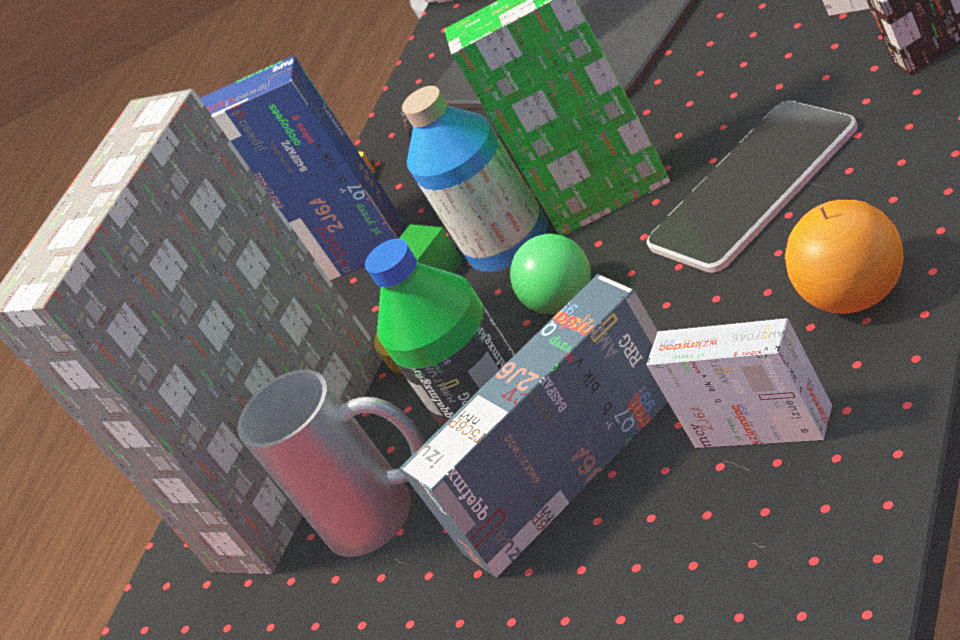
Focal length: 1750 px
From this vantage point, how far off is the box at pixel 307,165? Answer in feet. roughly 4.4 feet
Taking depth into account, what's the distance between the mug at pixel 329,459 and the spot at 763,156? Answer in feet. roughly 1.3 feet
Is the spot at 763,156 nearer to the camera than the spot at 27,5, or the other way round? the spot at 763,156
